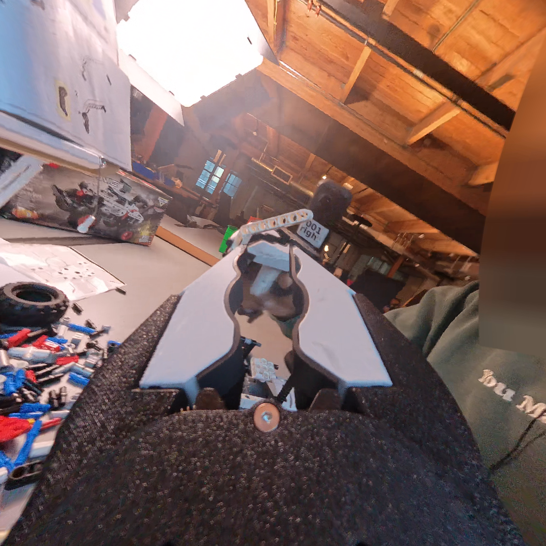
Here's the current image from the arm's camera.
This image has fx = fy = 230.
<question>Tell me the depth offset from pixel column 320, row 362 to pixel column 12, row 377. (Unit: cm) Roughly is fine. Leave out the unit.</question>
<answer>10</answer>
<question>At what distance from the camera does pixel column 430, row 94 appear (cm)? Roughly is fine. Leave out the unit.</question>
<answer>297</answer>
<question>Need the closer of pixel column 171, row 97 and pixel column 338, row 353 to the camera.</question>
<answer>pixel column 338, row 353</answer>
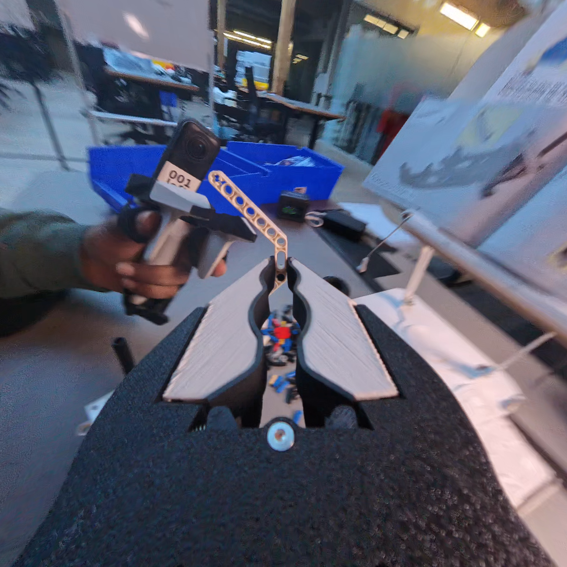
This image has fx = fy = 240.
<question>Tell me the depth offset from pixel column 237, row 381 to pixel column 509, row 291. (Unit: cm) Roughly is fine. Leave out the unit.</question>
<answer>14</answer>
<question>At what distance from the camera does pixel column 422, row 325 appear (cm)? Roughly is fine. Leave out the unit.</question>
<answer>38</answer>
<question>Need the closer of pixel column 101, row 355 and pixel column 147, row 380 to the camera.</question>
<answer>pixel column 147, row 380</answer>
